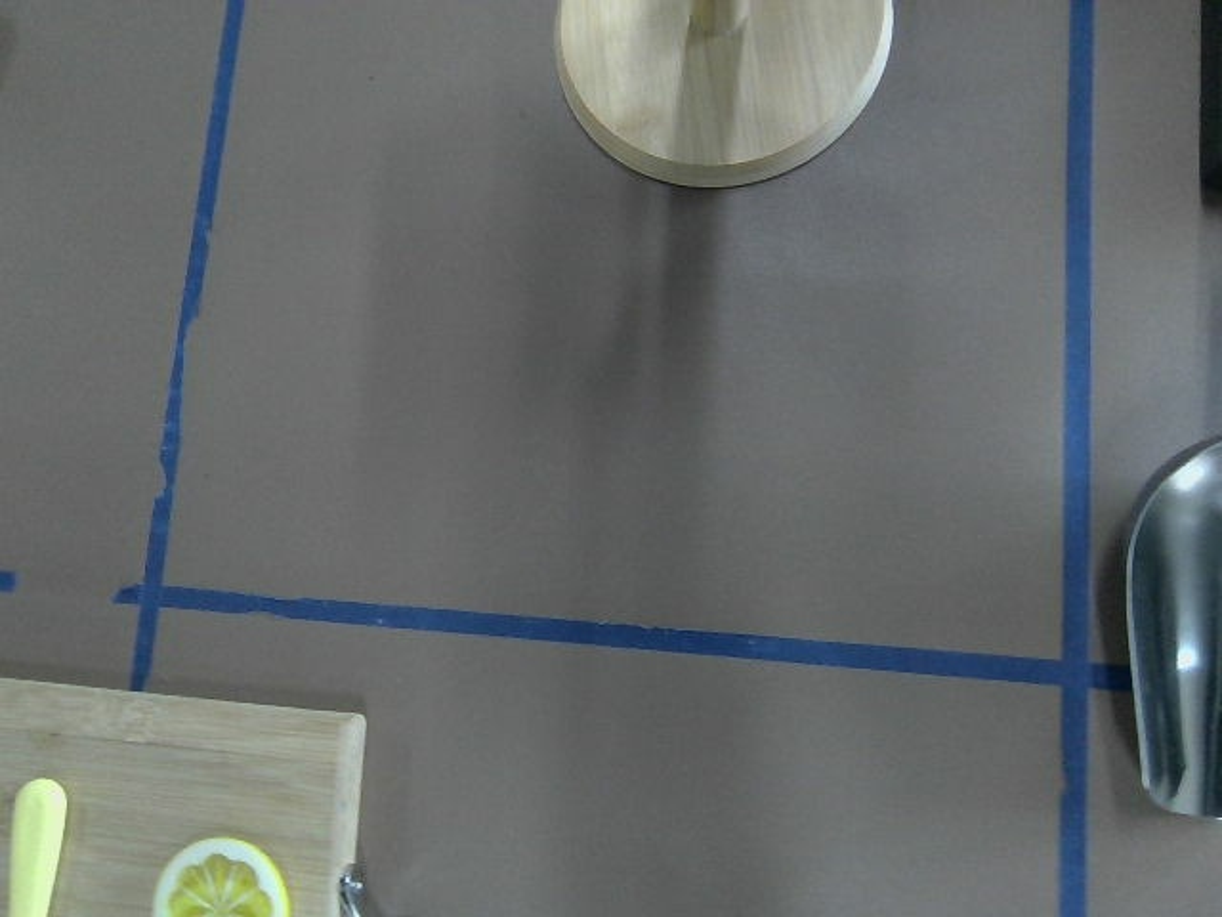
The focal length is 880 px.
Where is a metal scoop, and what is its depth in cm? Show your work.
Pixel: (1175, 650)
Edges: (1173, 459), (1173, 812)
Apparent size = 812 - 459 = 353 px
Actual size ~ 13.2 cm
Distance from the camera = focal length * actual size / apparent size = 880 * 13.2 / 353 = 32.9 cm
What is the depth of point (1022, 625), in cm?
35.4
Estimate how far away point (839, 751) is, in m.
0.358
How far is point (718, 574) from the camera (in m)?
0.374
